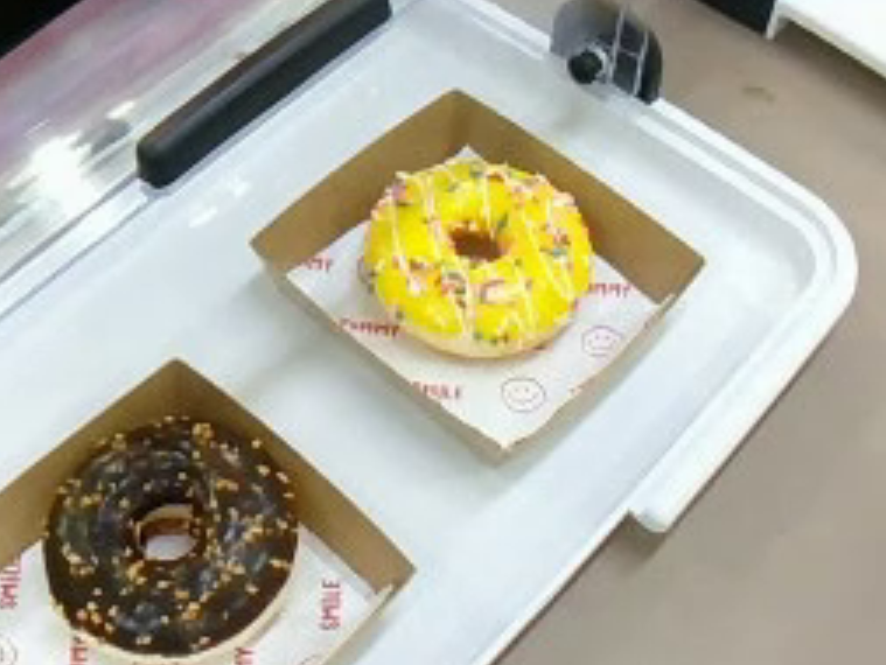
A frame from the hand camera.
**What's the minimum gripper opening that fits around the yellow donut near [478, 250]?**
Around 0.092 m across.

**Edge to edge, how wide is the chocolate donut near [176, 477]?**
I'd put it at 0.091 m.

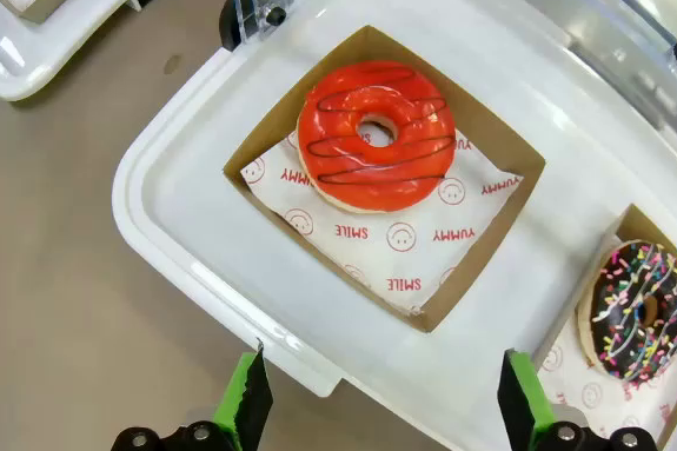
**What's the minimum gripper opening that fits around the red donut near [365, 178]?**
Around 0.088 m across.

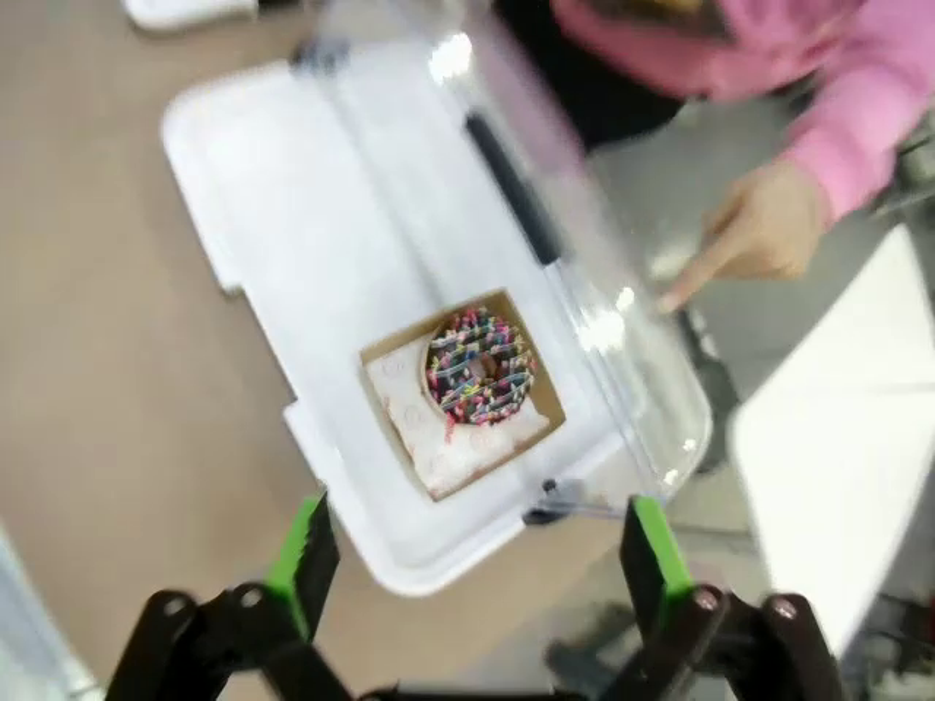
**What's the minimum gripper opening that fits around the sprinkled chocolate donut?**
Around 0.089 m across.

